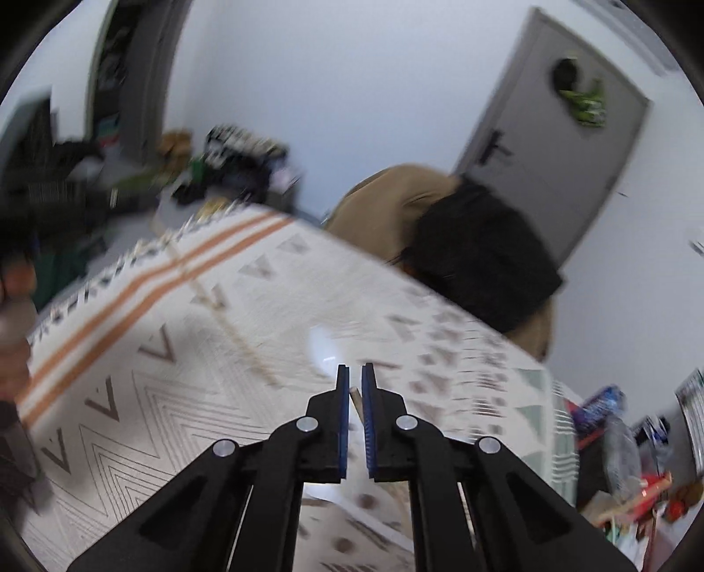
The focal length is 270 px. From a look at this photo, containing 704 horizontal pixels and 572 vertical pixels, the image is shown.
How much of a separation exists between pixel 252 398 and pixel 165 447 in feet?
0.317

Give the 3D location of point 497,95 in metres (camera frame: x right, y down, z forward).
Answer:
(0.769, -1.088, 0.953)

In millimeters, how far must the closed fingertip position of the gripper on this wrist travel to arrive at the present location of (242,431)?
140

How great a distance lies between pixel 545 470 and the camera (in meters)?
0.247

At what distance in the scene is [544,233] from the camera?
50.26 inches

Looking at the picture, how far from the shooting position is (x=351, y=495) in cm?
19.0

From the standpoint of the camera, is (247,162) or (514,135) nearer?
(514,135)

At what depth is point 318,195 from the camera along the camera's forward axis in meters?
1.723

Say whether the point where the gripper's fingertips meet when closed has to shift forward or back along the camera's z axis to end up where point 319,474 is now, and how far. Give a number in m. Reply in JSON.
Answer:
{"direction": "back", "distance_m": 0.064}

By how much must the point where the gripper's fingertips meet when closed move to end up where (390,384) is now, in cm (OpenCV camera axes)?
(4.1, 5.3, 15.4)

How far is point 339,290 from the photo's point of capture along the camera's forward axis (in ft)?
1.190

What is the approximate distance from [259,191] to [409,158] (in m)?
0.971

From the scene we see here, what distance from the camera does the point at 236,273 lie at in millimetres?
323

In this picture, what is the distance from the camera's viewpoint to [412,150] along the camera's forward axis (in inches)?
52.74

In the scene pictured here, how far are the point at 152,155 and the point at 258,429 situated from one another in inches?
111.49

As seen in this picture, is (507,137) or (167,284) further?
(507,137)

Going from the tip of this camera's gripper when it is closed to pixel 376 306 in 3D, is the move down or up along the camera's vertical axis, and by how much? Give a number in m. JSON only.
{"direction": "up", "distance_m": 0.030}

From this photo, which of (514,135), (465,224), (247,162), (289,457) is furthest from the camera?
(247,162)

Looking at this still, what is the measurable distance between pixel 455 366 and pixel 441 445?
0.966 ft

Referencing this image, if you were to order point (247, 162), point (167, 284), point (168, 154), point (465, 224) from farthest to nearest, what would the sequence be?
point (168, 154)
point (247, 162)
point (465, 224)
point (167, 284)

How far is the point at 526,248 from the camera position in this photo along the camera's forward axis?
0.435 m

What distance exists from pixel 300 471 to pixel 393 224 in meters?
0.460

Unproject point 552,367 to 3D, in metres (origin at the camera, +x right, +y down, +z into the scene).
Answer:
(0.986, 0.325, 1.032)

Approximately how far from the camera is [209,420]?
19.5 cm

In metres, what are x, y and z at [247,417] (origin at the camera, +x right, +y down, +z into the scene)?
(-0.092, 0.102, 0.210)

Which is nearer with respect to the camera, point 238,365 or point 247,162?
point 238,365

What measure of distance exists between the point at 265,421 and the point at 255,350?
75 mm
